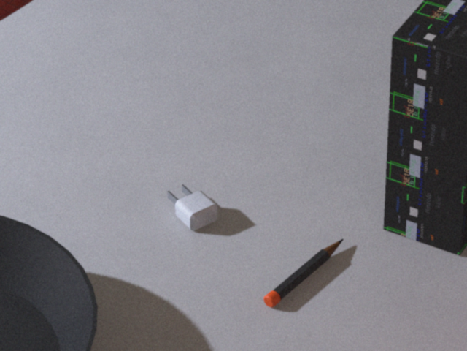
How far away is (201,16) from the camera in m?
1.597

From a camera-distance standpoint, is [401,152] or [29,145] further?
[29,145]

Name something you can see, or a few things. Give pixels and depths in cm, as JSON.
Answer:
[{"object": "pencil", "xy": [300, 275], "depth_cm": 132.2}]

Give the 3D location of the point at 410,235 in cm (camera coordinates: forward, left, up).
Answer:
(136.2, -12.9, -4.3)

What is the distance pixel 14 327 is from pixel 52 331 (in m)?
0.027

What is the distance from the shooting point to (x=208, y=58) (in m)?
1.548

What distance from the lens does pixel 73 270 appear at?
1.281m

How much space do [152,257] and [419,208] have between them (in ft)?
0.642

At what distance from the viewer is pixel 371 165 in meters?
1.433

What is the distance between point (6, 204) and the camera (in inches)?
55.24

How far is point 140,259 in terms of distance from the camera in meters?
1.352

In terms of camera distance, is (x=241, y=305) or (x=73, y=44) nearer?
(x=241, y=305)

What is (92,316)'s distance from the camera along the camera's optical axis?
1.239m

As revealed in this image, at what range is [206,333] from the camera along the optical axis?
129.0cm

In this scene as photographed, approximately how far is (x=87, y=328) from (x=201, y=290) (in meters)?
0.114

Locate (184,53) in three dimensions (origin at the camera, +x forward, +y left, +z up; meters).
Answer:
(1.554, 0.040, 0.101)

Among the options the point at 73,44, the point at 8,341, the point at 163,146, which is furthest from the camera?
the point at 73,44

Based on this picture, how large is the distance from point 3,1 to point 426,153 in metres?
1.949
